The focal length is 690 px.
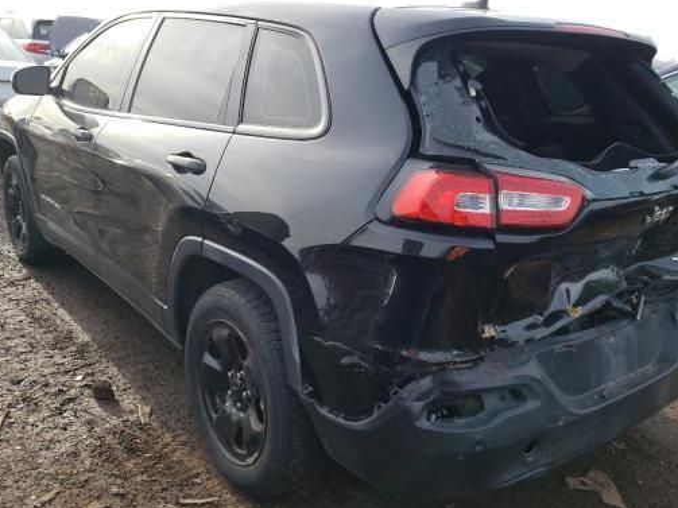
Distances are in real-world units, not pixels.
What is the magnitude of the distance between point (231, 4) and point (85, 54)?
4.80 feet

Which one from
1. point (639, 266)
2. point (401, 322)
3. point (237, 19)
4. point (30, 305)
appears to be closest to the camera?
point (401, 322)

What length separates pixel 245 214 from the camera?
226 cm

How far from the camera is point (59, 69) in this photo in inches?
160

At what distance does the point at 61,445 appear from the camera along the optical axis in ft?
9.19

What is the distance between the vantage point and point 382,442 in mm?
1920

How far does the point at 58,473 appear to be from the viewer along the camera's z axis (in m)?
2.63

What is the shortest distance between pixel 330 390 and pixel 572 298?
0.77 metres

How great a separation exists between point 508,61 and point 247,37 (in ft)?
3.21

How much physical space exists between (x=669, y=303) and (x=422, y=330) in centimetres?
110

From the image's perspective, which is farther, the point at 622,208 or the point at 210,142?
the point at 210,142

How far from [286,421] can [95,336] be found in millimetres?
1934

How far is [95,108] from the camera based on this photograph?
3.48 meters

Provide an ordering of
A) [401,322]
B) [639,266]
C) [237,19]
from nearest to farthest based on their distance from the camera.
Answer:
[401,322]
[639,266]
[237,19]

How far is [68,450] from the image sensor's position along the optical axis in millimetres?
2767

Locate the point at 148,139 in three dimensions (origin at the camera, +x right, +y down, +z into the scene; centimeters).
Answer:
(-78, -47, 286)

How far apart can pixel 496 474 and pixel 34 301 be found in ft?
10.6

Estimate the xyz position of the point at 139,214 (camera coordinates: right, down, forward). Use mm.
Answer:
(-844, -165, 2938)

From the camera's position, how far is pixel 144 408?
10.2ft

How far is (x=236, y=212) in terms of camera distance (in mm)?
2301

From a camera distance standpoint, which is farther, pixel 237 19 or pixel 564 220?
pixel 237 19

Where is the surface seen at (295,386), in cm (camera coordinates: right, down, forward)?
(-13, 41, 213)

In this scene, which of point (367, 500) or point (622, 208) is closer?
point (622, 208)
